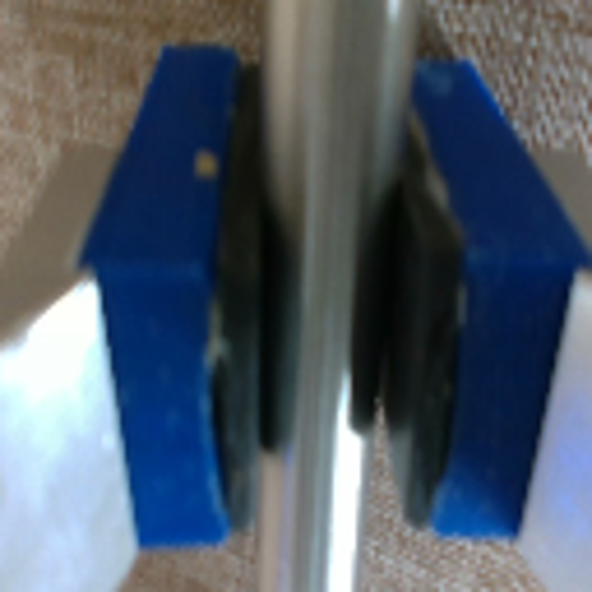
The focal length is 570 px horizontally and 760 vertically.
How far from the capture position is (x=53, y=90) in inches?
5.46

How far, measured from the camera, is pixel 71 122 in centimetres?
14.1

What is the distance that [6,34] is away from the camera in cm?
13.5

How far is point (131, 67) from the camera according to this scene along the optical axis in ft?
0.432

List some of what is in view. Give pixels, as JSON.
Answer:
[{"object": "clamp", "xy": [326, 302]}, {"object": "clench", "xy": [330, 279]}]

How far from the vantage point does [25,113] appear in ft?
0.470

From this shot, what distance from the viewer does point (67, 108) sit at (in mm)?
140

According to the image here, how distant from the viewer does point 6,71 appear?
0.140 metres
